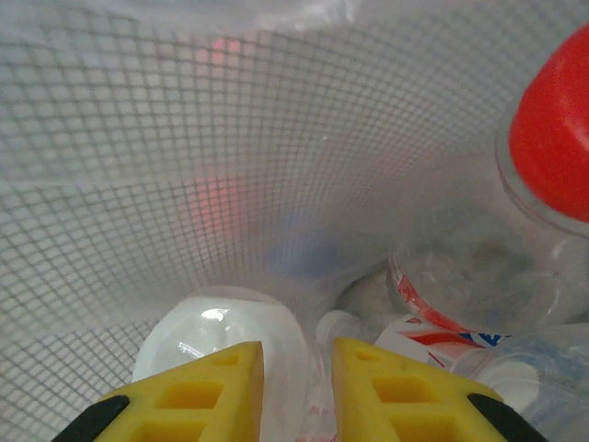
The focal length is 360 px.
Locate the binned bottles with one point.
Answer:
[460, 267]

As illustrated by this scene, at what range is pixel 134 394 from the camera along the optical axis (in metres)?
0.064

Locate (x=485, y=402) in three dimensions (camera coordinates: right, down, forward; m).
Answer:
(0.032, 0.031, 0.060)

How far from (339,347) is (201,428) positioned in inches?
1.51

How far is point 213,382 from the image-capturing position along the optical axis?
70 mm

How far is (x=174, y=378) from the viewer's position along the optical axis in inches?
2.77

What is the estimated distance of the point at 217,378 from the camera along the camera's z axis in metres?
0.070

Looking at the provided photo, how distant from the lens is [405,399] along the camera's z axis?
0.072 metres

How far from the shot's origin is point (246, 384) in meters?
0.068

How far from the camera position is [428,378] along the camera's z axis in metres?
0.069

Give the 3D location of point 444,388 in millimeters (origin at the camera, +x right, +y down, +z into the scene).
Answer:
(27, 30, 65)

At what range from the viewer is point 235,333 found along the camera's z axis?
0.383ft
